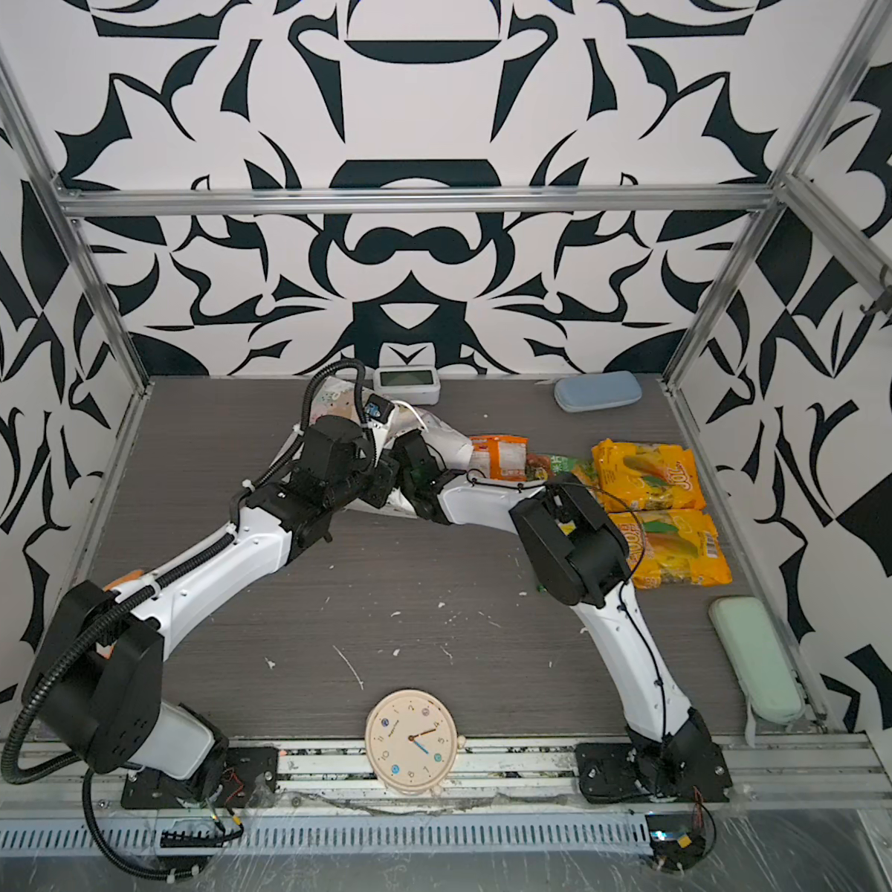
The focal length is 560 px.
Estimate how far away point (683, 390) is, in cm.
127.1
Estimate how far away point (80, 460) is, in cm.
102.7
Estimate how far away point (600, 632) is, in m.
0.640
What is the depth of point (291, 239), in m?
1.030
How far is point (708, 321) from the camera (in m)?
1.131
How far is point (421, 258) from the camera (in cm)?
106.1
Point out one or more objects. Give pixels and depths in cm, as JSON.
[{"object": "pale green glasses case", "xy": [767, 672], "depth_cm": 81.3}, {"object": "aluminium base rail", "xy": [787, 794], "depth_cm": 73.8}, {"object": "blue-grey glasses case", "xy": [573, 393], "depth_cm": 117.5}]
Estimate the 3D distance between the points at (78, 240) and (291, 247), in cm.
37.2
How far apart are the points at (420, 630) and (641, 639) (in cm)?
34.9
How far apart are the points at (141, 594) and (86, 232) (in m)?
0.813
